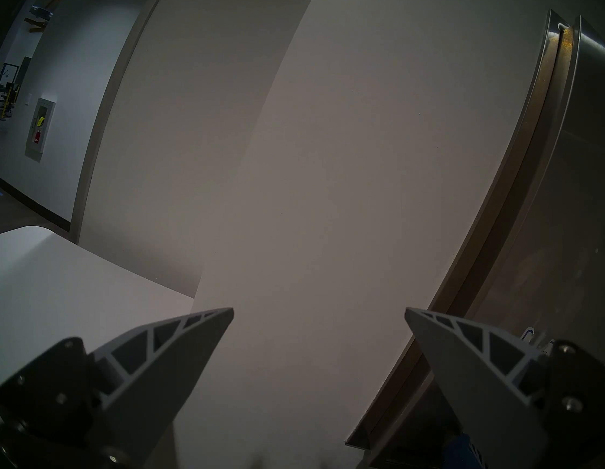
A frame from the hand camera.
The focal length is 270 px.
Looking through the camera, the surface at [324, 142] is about 0.291 m away.
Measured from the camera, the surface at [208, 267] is 0.326 m away.
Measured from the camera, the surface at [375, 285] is 0.316 m away.
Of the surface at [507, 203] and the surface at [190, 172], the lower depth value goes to the surface at [507, 203].
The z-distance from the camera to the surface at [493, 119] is 0.273 m.
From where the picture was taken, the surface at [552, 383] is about 0.043 m away.
